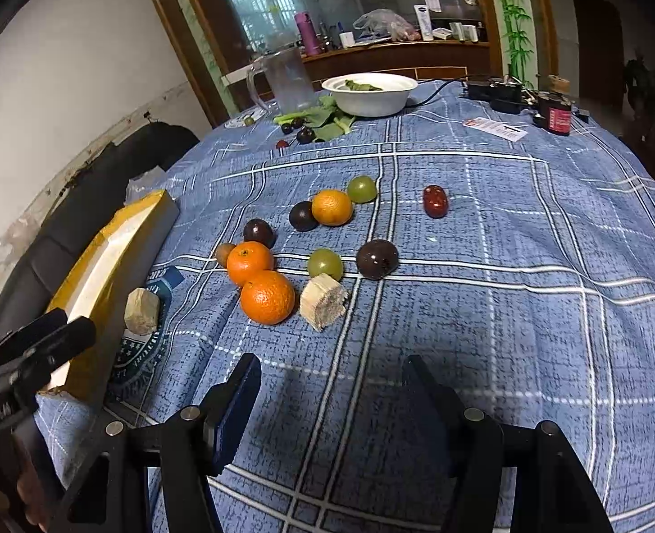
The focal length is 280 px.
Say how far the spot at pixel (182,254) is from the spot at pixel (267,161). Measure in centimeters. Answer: About 15.9 cm, straight-line.
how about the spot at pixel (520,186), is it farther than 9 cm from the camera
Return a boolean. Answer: true
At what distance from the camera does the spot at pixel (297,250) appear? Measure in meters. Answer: That's 0.224 m.
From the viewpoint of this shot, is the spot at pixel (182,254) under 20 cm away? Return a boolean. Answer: false
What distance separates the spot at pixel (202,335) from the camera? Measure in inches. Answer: 6.9 in from the camera.
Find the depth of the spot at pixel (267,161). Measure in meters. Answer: The depth is 0.336 m.
